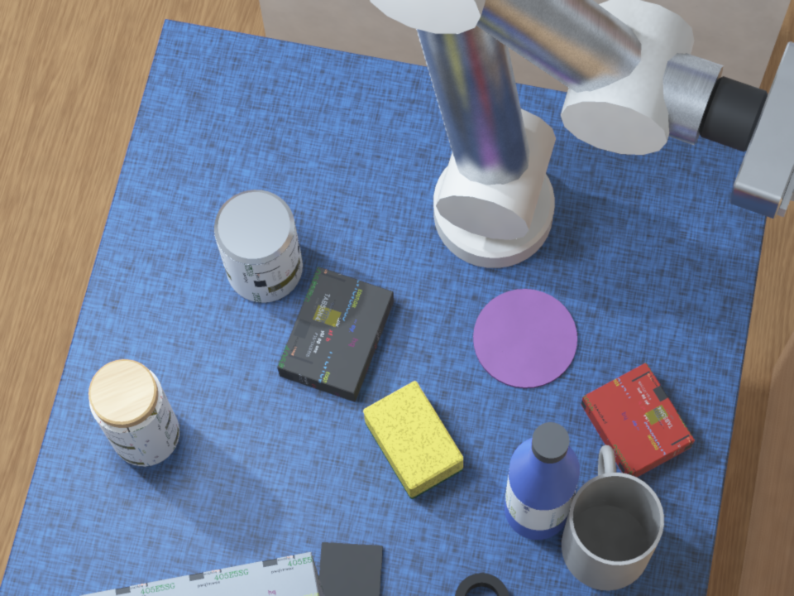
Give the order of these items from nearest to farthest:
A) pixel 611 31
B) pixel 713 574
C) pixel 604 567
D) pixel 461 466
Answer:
pixel 611 31 < pixel 604 567 < pixel 461 466 < pixel 713 574

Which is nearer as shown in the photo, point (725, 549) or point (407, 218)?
point (407, 218)

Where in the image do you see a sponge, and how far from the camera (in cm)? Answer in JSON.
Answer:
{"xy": [413, 439], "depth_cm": 167.8}

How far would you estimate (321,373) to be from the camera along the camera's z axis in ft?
5.625

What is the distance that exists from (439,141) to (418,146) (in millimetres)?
22

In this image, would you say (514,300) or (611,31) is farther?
(514,300)

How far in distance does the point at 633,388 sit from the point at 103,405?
0.486 meters

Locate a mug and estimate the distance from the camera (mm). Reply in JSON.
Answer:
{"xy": [611, 527], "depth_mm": 1684}

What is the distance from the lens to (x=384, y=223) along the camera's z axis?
5.895ft

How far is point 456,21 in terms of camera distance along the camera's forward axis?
1354mm

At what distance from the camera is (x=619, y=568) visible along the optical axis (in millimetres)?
1576

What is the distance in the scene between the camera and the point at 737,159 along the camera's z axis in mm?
1811

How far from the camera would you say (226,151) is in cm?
182.7

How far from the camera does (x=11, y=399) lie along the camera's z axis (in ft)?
8.215

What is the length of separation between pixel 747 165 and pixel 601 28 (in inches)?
6.28

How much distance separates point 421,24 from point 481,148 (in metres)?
0.231

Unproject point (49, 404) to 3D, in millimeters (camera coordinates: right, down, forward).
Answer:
(-473, 145, 2500)

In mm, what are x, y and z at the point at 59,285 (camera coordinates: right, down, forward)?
(-470, -18, 2560)

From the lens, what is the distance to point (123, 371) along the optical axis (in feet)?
5.264
